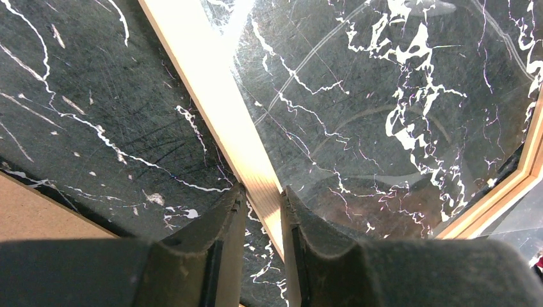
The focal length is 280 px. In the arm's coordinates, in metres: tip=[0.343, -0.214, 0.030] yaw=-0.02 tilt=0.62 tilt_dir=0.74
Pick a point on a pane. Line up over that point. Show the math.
Pane: pixel (389, 86)
Going straight down, the gripper lands at: (257, 184)
Gap right in the image ~ 0.098 m
Gap up in the image ~ 0.044 m
Image right, in the arm's axes = (cos(yaw), sin(yaw)) = (cos(-0.02), sin(-0.02)) = (1.000, -0.020)
Image up, in the arm's axes = (-sin(yaw), cos(yaw)) = (0.020, 1.000)
Move = gap right * image right + gap up * image up = 0.098 * (1.000, -0.020) + 0.044 * (0.020, 1.000) = (0.099, 0.042) m
Goal = tip + move = (0.343, -0.214) + (0.099, 0.042) = (0.442, -0.172) m
Length of the move = sqrt(0.099**2 + 0.042**2) = 0.108 m
Lined up already (within 0.02 m)? 0.108 >= 0.02, so no
